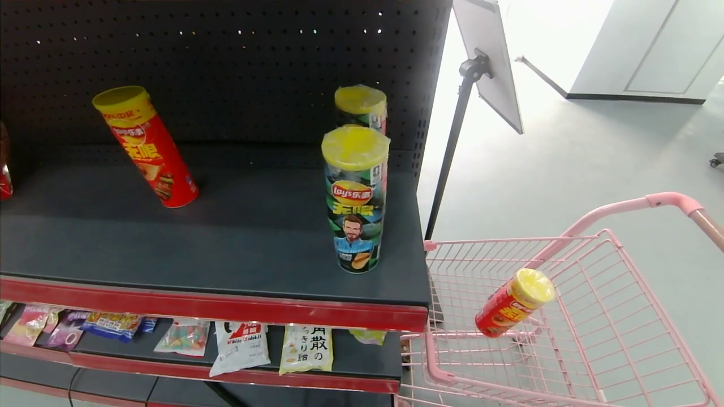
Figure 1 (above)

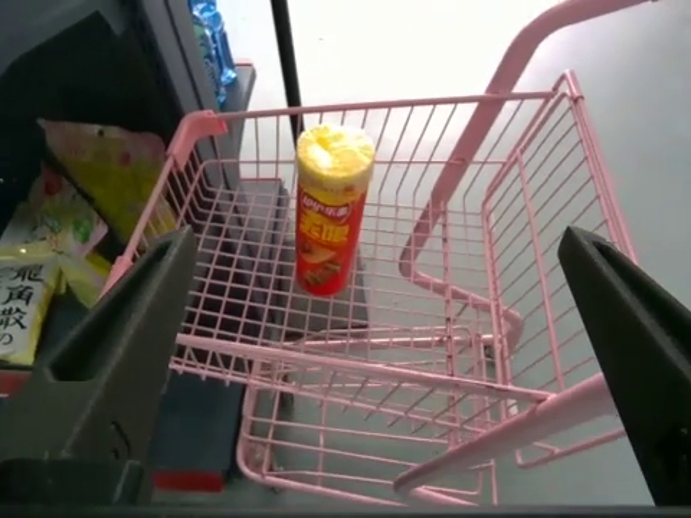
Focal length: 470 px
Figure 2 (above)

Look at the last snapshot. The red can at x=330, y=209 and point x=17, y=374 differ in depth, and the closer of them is the red can at x=330, y=209.
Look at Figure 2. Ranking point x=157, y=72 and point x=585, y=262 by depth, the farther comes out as point x=157, y=72.
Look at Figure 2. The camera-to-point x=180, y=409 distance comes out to 30.9 inches.
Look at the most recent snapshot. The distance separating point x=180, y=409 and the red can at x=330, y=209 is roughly 22.3 inches.
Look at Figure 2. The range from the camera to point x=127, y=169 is 20.7 inches.
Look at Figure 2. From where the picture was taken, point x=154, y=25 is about 17.9 inches away.
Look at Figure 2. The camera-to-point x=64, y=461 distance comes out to 2.4 inches.
